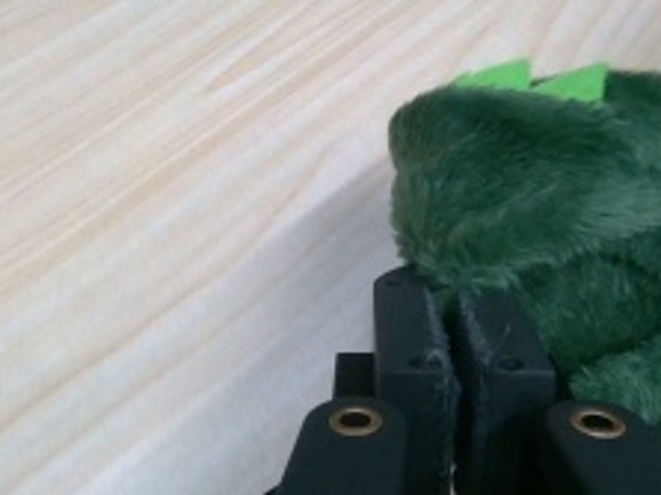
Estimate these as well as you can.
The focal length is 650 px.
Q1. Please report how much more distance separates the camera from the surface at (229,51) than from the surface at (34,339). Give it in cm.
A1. 5.9 centimeters

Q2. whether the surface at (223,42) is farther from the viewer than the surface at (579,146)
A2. Yes

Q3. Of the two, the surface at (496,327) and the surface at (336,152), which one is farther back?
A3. The surface at (336,152)

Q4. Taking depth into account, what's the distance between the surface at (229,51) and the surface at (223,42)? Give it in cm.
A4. 0.5 centimeters

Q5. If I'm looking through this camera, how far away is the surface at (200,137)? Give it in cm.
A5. 21.1 centimeters

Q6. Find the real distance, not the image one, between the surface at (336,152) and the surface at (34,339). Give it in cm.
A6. 10.1 centimeters

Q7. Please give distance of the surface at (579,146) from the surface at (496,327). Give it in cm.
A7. 3.9 centimeters

